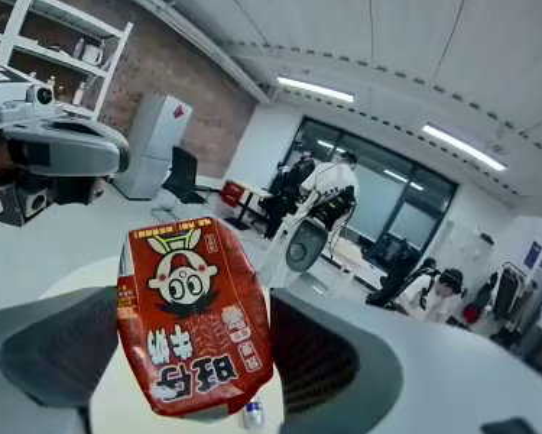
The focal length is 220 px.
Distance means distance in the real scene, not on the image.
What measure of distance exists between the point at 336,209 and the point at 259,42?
110.51 inches

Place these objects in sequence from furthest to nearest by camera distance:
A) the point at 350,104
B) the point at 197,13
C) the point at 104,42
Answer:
the point at 350,104 → the point at 197,13 → the point at 104,42

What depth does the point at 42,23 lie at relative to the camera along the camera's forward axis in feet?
2.68

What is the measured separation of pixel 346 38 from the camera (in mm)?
2120

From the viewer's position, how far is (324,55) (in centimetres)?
266.5

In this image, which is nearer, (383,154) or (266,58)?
(266,58)

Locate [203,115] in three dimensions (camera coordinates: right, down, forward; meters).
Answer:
(-1.208, -1.940, 3.717)

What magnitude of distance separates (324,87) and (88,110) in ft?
10.22

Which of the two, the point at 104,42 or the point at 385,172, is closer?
the point at 104,42

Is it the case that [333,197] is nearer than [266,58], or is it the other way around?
[333,197]

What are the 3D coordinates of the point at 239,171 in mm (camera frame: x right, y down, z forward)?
(-774, -1145, 5460)

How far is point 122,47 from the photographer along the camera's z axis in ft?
4.42

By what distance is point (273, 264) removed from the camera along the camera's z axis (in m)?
3.36

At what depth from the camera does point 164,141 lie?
253.1cm

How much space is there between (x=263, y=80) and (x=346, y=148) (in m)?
2.39

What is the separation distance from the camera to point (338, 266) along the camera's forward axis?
15.761 ft

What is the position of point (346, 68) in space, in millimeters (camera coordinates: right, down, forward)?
(1126, -1887, 2628)

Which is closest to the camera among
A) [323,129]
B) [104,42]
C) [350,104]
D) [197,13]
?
[104,42]

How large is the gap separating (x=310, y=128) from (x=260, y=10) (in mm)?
3198

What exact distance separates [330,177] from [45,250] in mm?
2491

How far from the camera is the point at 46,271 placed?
3.236ft

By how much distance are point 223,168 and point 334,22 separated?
4.04 metres

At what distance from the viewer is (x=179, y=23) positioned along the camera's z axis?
1.97 metres
